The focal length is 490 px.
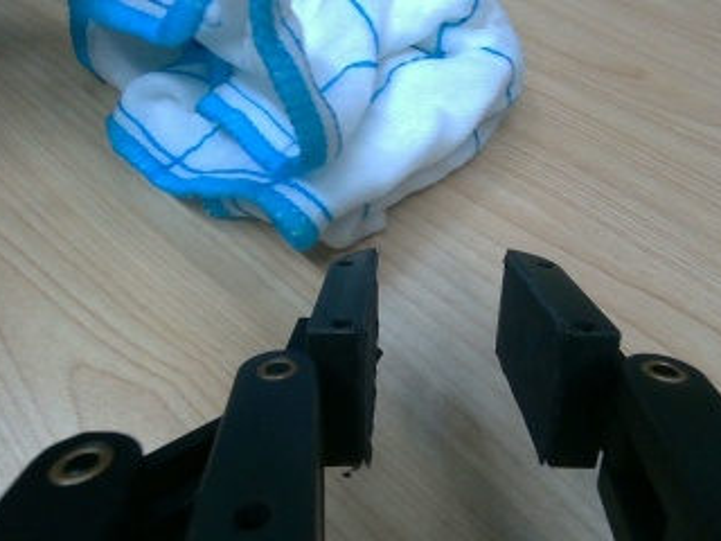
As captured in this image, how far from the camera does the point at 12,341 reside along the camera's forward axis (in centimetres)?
13.7

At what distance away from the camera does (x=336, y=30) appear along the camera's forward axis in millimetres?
136

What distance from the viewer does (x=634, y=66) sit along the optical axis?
19.9 centimetres

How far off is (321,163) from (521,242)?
2.86 inches

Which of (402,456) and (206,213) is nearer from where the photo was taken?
(402,456)

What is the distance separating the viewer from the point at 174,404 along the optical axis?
0.417 ft

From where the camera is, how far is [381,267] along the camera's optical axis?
0.148 meters

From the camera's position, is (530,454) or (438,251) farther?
(438,251)

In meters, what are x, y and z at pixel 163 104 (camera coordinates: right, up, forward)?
(-0.062, 0.052, 0.157)

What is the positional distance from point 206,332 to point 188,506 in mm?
78

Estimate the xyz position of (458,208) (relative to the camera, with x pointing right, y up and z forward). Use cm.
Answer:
(3.2, 2.0, 16.0)

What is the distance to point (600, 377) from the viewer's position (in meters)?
0.071

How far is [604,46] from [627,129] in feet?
0.173

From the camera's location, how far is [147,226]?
0.157 meters

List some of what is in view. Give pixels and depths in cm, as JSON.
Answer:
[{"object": "cloth", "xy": [309, 102], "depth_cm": 10.2}]

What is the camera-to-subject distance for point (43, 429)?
0.124 metres

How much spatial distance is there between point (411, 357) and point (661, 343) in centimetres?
7.2

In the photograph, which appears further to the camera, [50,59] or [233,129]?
[50,59]
